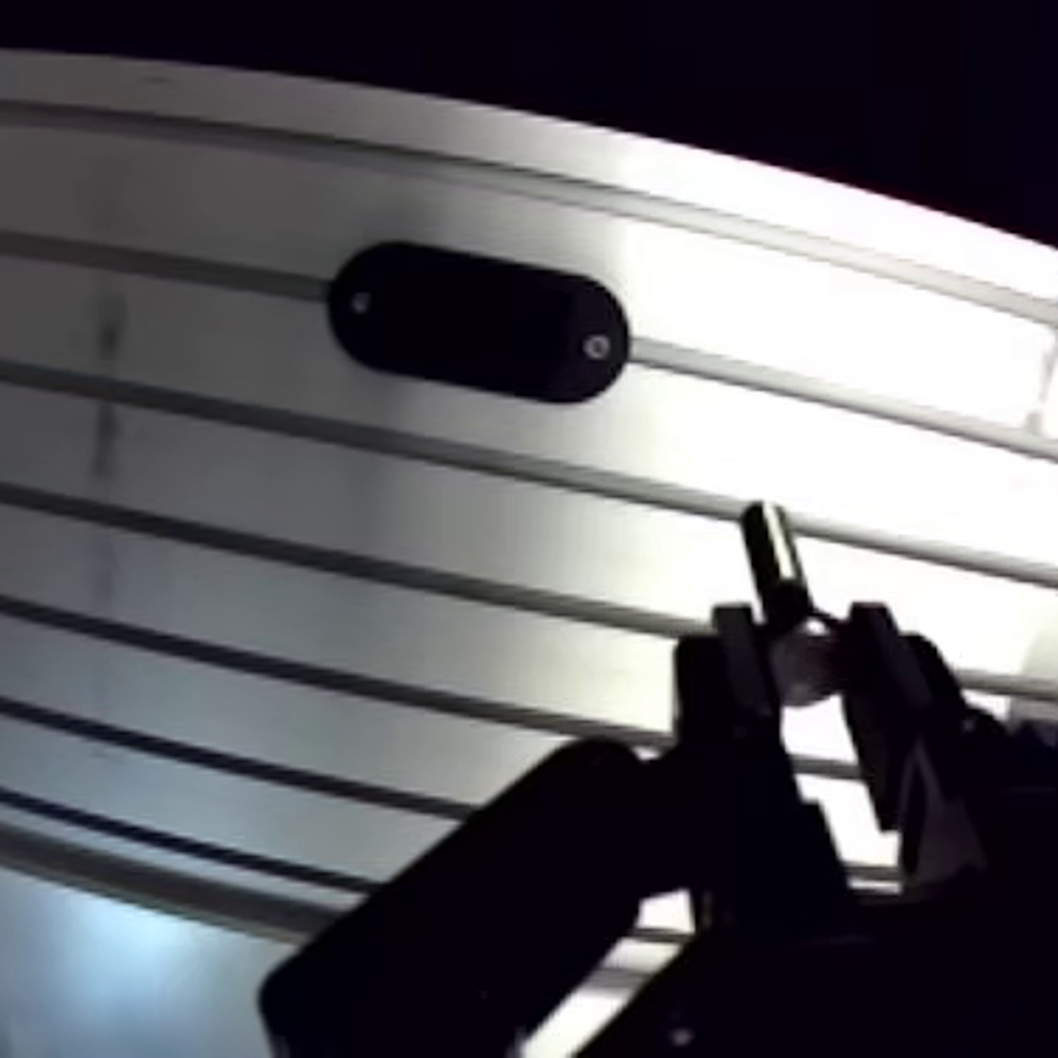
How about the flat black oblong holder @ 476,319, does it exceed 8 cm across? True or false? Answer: False
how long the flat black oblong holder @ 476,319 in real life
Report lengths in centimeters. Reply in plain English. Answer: The span of the flat black oblong holder @ 476,319 along its longest direction is 10.7 cm.
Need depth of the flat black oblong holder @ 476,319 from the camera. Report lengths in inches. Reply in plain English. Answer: The flat black oblong holder @ 476,319 appears at a camera distance of 14.2 in.
